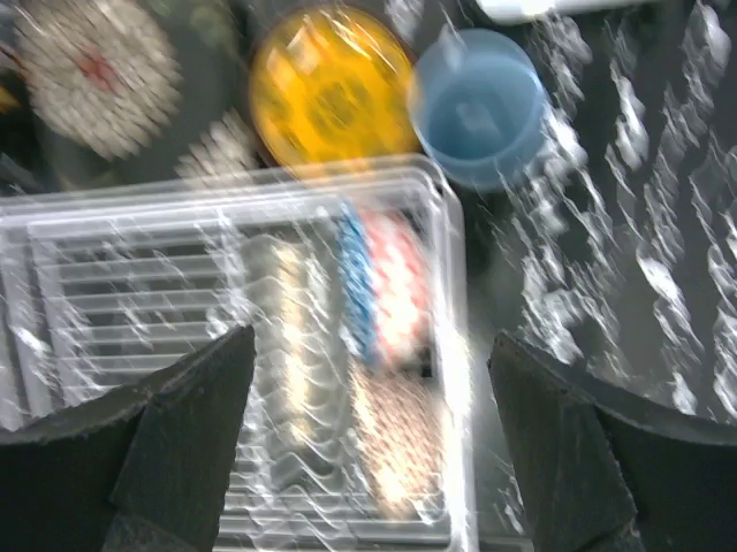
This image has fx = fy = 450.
What depth does the camera see pixel x=96, y=69 at? Give it in meters. A rough figure will do. Leave out the unit. 0.41
How far does the camera sit from pixel x=96, y=358? Give it in meters. A rough figure will do. Leave out the unit. 0.45
How far from the camera would you say pixel x=575, y=275 is? Give it in meters. A rough figure will do. Leave out the unit. 0.38
Is the separation between pixel x=156, y=144 and the camera under 0.7 metres? Write 1 for yes and 0 for no. 1
Pixel x=606, y=398 or pixel x=624, y=352: which one is nearer the camera? pixel x=606, y=398
distance from camera to pixel x=630, y=294? Give it in meters. A rough figure will do. Leave out the unit. 0.38
